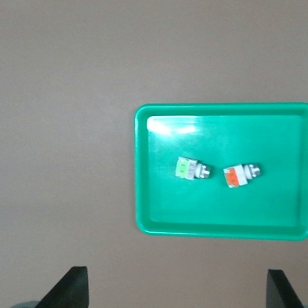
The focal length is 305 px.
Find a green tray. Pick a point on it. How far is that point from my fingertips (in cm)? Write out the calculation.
Where the fingertips would meet: at (177, 287), depth ≈ 16.4 cm
Green tray: at (226, 216), depth ≈ 60.3 cm
Forward = object depth - fingertip depth = 60.3 - 16.4 = 43.9 cm
Right of the fingertips ≈ 6.8 cm
Down from the fingertips ≈ 2.5 cm
Total distance = √(forward² + right² + down²) = √(43.9² + 6.8² + 2.5²) = 44.5 cm
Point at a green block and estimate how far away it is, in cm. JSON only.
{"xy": [189, 169], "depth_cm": 57.0}
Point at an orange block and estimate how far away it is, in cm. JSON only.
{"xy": [238, 175], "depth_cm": 56.0}
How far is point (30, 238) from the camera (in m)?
0.657
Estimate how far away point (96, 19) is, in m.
0.584
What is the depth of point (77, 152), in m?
0.621
